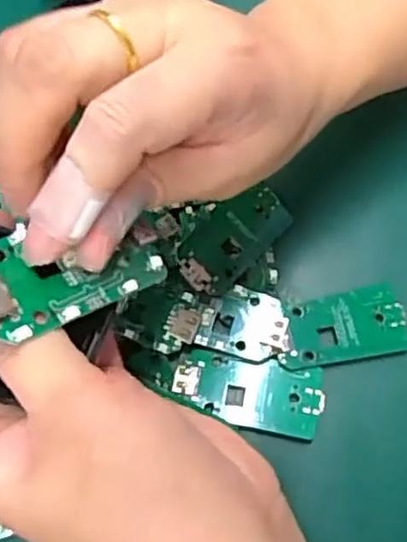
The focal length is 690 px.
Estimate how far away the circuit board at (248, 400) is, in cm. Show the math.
Edges: (171, 378), (325, 407)
Real size ≈ 6.7 cm
Size in pixels = √((325 - 171)² + (407 - 378)²) = 157 px
Depth = focal length · real size / size in pixels = 690 · 6.7 / 157 = 29.4 cm
